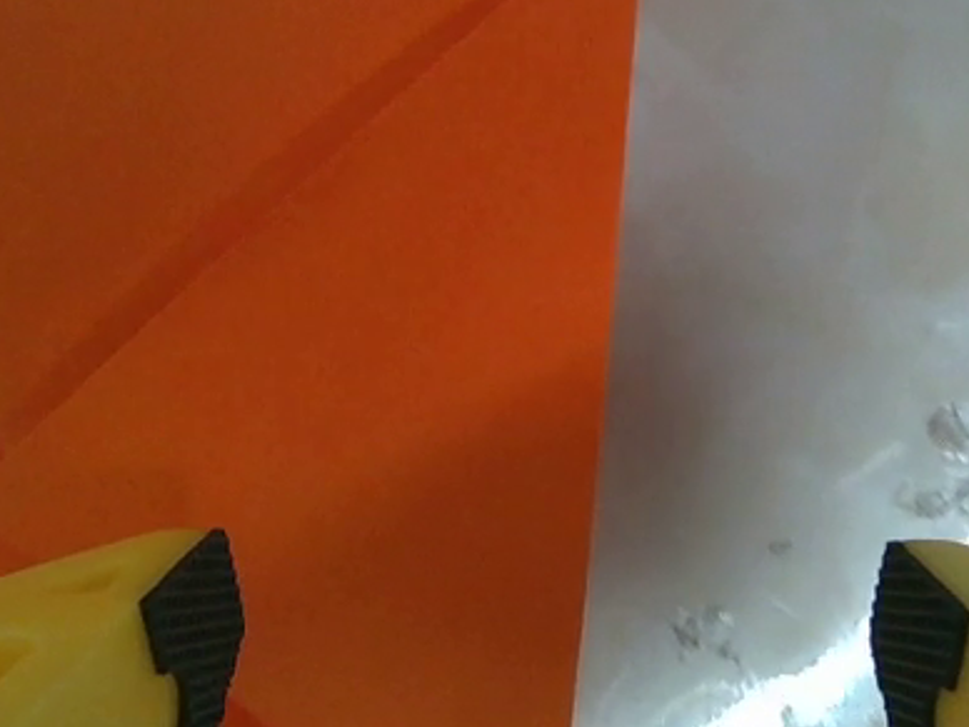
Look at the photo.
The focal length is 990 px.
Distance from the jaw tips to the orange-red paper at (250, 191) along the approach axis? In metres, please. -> 0.040 m
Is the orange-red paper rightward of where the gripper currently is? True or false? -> false
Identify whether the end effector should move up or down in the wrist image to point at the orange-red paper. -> up
